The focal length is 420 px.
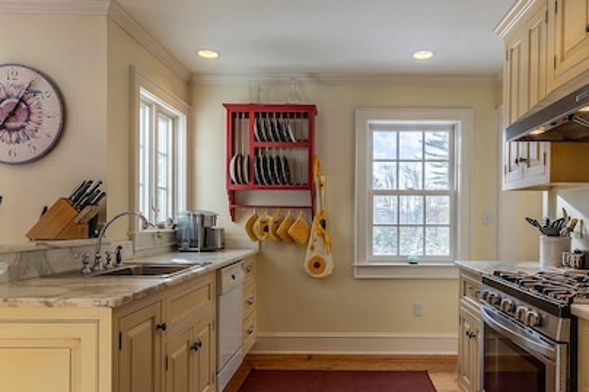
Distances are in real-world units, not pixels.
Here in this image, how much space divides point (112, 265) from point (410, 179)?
244 cm

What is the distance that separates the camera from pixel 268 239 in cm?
363

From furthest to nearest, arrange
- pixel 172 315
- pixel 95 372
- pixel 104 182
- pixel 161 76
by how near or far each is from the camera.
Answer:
pixel 161 76 → pixel 104 182 → pixel 172 315 → pixel 95 372

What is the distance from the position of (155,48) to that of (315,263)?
2.02 meters

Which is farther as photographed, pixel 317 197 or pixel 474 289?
pixel 317 197

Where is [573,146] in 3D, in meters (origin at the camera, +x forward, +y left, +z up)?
(2.06, -1.46, 0.26)

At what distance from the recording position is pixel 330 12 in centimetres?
260

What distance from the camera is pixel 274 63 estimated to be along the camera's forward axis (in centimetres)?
351

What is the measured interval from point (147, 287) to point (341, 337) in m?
2.28

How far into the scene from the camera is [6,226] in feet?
8.69

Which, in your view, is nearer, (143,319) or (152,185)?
(143,319)

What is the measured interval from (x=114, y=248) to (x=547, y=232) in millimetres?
2597

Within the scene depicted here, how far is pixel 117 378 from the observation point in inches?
59.2

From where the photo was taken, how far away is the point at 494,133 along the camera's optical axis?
349 cm

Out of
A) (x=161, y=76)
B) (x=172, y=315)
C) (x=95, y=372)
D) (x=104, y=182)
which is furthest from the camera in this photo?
(x=161, y=76)

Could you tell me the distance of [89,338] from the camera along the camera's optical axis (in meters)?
1.49

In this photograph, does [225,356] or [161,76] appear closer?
[225,356]

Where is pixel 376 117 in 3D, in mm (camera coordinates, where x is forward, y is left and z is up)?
(3628, -728, 677)

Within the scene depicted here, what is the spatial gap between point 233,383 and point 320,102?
7.79ft

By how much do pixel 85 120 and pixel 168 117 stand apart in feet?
3.65

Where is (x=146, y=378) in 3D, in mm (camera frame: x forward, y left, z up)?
(1723, 587, -738)

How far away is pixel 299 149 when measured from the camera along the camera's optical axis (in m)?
3.67

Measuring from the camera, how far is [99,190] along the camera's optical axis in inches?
101
